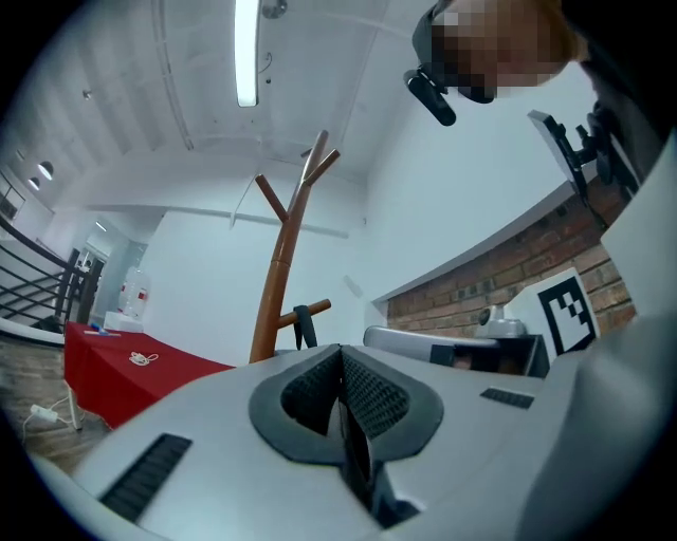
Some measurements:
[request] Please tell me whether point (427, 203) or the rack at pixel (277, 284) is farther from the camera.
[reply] Point (427, 203)
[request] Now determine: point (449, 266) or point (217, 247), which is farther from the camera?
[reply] Point (217, 247)
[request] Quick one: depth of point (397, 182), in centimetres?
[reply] 119.8 centimeters
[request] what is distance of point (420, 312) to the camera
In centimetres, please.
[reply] 92.8 centimeters
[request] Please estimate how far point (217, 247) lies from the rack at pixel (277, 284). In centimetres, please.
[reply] 166.0 centimeters
